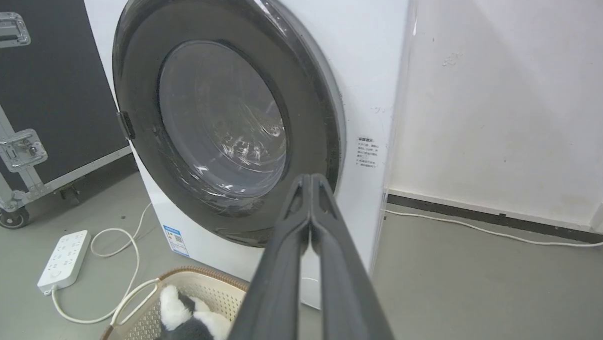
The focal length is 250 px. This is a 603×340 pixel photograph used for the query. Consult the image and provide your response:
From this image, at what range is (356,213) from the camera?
16.41 inches

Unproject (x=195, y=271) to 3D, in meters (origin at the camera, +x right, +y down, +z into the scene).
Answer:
(-0.247, 0.235, 0.572)

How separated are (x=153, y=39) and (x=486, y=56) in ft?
2.662

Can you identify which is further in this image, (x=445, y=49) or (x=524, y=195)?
(x=524, y=195)

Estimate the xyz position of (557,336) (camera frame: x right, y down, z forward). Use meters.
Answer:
(0.605, 0.394, 0.536)

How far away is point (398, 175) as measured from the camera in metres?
0.932

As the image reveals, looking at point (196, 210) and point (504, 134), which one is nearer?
point (196, 210)

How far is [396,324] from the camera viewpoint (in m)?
0.591

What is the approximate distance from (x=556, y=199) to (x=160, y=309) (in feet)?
3.806

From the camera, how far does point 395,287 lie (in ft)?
2.251

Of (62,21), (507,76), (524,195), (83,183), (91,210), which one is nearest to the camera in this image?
(507,76)

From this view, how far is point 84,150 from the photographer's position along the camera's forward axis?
3.407ft

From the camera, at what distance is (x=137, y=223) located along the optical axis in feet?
3.182

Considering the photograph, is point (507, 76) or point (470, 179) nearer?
point (507, 76)

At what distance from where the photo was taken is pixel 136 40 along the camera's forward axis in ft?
1.338

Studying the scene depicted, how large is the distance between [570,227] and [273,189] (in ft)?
3.267

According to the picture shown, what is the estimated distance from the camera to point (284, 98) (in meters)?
0.341

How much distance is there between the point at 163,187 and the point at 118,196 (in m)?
0.801

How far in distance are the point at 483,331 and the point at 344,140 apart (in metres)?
0.608

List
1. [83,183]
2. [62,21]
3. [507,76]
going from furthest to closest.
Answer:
[83,183] > [62,21] > [507,76]

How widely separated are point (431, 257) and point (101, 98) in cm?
145.3

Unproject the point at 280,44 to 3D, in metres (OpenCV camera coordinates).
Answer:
(-0.026, -0.154, 0.299)

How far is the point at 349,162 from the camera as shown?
0.379 meters
